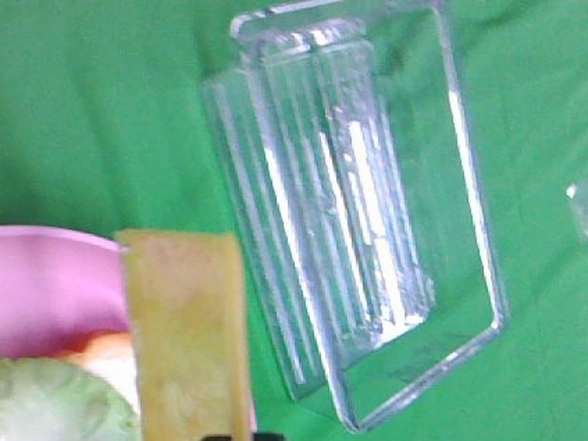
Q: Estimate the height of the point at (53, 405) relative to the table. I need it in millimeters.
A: Approx. 28 mm
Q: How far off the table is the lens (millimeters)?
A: Approx. 268 mm
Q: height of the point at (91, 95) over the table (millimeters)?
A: Approx. 0 mm
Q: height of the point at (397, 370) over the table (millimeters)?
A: Approx. 26 mm
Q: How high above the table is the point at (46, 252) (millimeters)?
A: Approx. 23 mm
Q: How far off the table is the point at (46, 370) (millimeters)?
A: Approx. 28 mm
